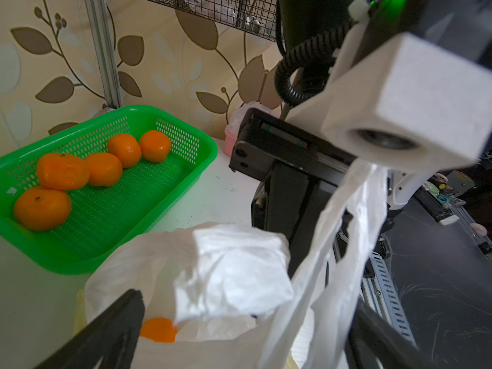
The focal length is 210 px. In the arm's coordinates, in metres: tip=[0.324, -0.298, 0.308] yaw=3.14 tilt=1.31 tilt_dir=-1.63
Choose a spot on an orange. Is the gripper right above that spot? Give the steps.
Orange: at (42, 209)
Going straight down, the gripper lands: below the image
Gap right in the image ≈ -0.296 m
Gap up in the image ≈ 0.192 m
Image right, in the arm's axes = (cos(yaw), sin(yaw)) = (cos(3.14), sin(3.14)) = (-1.000, 0.002)
Image up, in the arm's axes = (-sin(yaw), cos(yaw)) = (-0.002, -1.000)
Move = gap right * image right + gap up * image up = -0.296 * (-1.000, 0.002) + 0.192 * (-0.002, -1.000) = (0.296, -0.193) m
Target = tip + move = (0.324, -0.298) + (0.296, -0.193) = (0.620, -0.491) m
Length of the move = sqrt(0.296^2 + (-0.193)^2) = 0.353 m
Lined up (within 0.02 m)? 0.353 >= 0.02, so no
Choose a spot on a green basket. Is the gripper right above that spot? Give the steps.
Green basket: at (117, 212)
Going straight down, the gripper lands: below the image
Gap right in the image ≈ -0.206 m
Gap up in the image ≈ 0.242 m
Image right, in the arm's axes = (cos(yaw), sin(yaw)) = (cos(3.14), sin(3.14)) = (-1.000, 0.002)
Image up, in the arm's axes = (-sin(yaw), cos(yaw)) = (-0.002, -1.000)
Move = gap right * image right + gap up * image up = -0.206 * (-1.000, 0.002) + 0.242 * (-0.002, -1.000) = (0.206, -0.242) m
Target = tip + move = (0.324, -0.298) + (0.206, -0.242) = (0.530, -0.540) m
Length of the move = sqrt(0.206^2 + (-0.242)^2) = 0.318 m
Lined up (within 0.02 m)? 0.318 >= 0.02, so no
